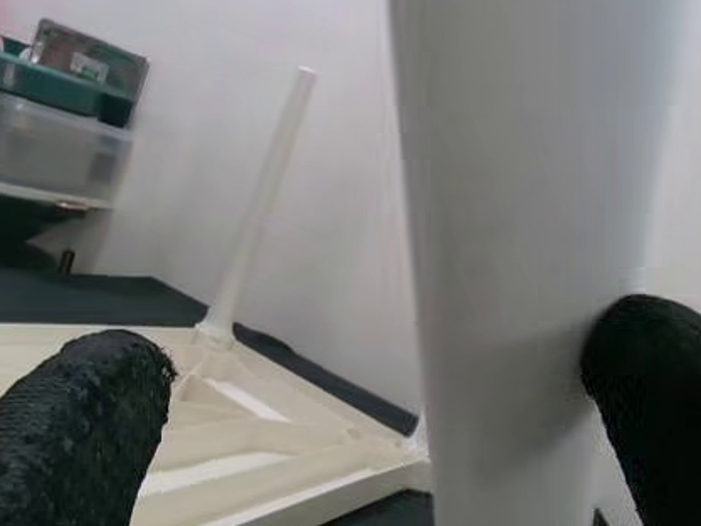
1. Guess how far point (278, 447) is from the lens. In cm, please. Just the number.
62.6
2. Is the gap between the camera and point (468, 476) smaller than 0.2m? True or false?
True.
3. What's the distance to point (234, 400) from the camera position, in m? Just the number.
0.678
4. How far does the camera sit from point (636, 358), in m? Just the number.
0.086
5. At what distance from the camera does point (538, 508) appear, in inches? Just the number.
4.4
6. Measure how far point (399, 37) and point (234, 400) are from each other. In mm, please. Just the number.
626
